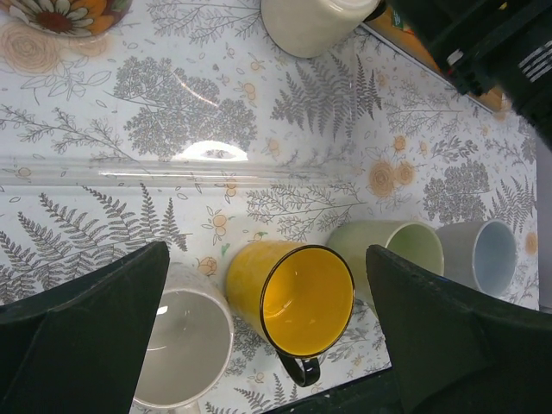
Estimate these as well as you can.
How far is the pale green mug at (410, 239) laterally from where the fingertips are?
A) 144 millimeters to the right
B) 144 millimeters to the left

A

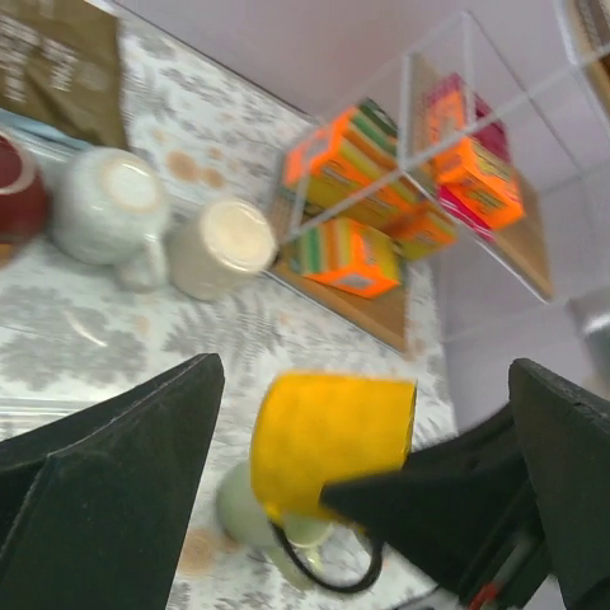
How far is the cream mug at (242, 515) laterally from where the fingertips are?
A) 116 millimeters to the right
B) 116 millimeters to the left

B

